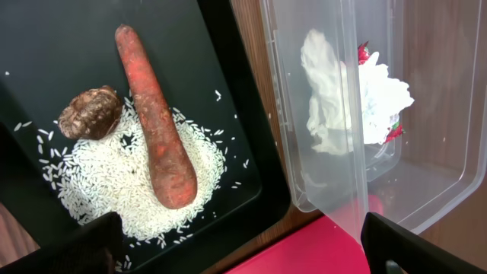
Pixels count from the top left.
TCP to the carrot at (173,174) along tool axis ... 0.088 meters
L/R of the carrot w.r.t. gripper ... left
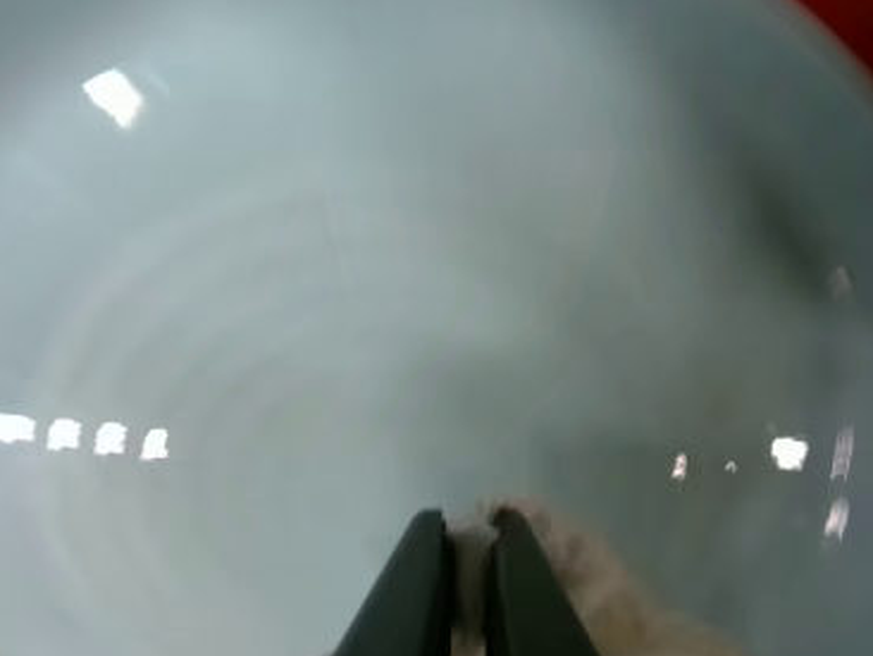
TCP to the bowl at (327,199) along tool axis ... 0.028 meters
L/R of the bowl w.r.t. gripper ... left
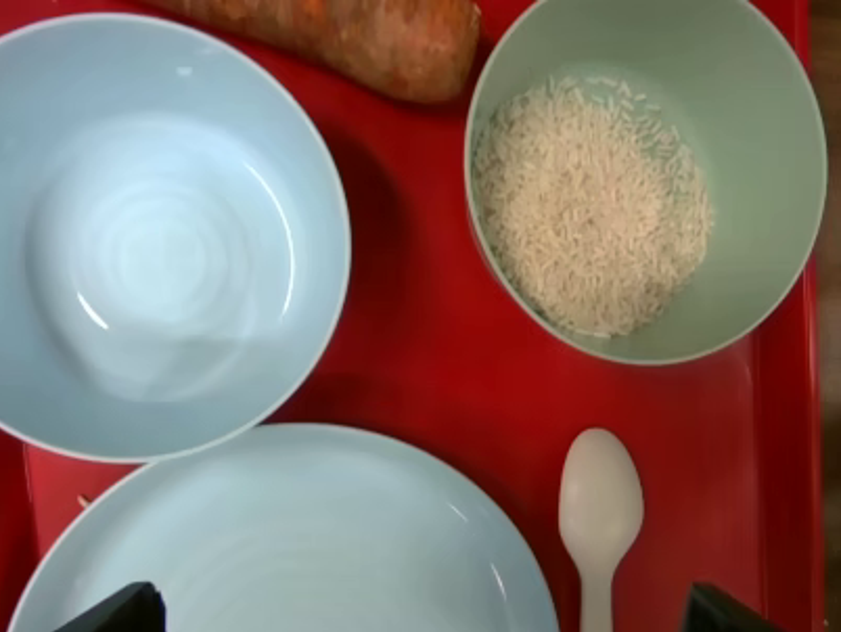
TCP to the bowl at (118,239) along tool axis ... 0.149 meters
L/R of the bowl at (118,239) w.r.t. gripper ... left
